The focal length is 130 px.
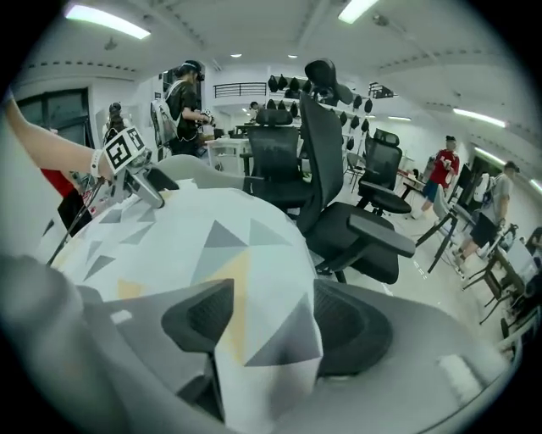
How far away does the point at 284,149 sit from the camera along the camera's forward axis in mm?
1151

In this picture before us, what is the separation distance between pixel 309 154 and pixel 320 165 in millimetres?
64

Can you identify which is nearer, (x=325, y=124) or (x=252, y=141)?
(x=325, y=124)

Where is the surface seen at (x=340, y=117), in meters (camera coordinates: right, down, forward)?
(1.245, -1.793, 1.804)

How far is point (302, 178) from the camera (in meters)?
1.252

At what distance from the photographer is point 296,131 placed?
1.144 m

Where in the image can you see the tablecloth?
[263,339]

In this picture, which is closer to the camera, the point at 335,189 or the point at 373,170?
the point at 335,189

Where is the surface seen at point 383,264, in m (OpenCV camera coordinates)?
(0.476, 0.206, 0.421)

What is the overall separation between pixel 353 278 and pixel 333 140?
1127 mm

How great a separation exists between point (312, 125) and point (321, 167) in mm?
157

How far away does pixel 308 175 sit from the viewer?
1266 millimetres

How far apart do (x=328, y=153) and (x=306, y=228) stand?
36.3 centimetres

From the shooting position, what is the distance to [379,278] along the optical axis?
1.370ft

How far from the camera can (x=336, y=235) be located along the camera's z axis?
1.881 feet

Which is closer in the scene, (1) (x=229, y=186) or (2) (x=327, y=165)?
(2) (x=327, y=165)

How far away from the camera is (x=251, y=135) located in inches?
42.82

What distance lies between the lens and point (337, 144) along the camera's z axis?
1.972ft
